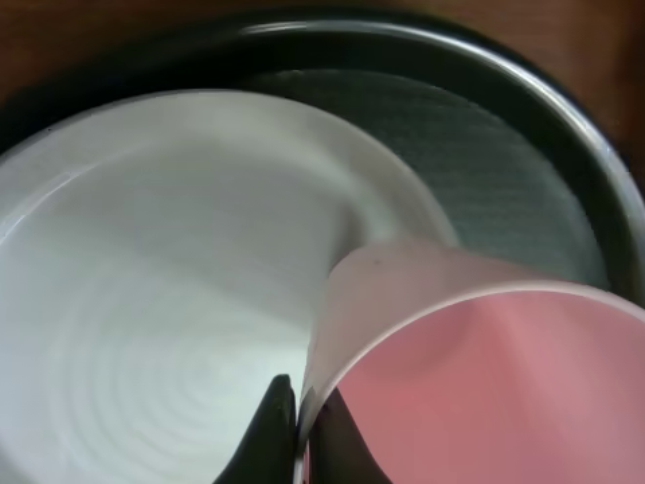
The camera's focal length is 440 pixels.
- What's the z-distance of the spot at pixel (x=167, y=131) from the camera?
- Around 12.6 centimetres
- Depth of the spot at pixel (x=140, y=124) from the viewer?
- Around 12.1 centimetres
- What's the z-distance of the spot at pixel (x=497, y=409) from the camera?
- Around 14.7 centimetres
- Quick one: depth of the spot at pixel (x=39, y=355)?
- Around 13.3 centimetres
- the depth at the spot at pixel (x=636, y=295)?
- Around 22.8 centimetres
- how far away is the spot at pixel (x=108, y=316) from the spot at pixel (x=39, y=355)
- Around 2.3 centimetres
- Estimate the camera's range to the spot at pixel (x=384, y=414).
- Around 14.7 centimetres
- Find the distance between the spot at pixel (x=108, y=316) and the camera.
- Around 13.9 centimetres
